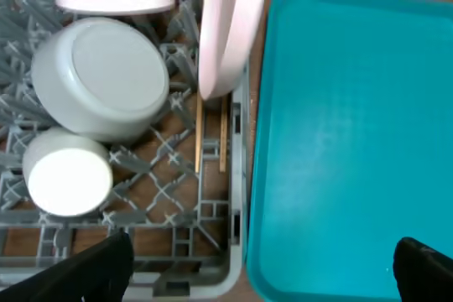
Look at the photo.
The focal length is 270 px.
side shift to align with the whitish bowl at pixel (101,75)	Left 14.0 cm.
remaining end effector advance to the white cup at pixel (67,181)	11.1 cm.
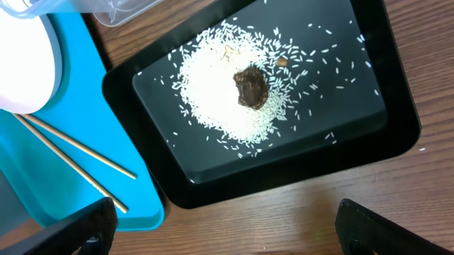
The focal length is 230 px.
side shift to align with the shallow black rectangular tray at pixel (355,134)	Right 13.6 cm.
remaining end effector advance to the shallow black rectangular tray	14.6 cm.
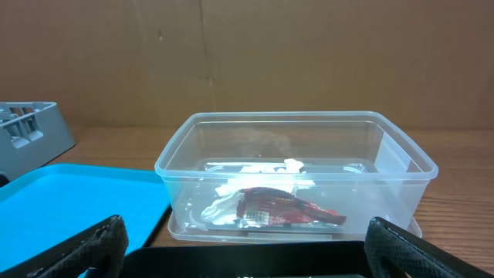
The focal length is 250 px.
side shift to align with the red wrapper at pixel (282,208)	Right 4.4 cm.
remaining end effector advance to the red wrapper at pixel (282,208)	17.0 cm.
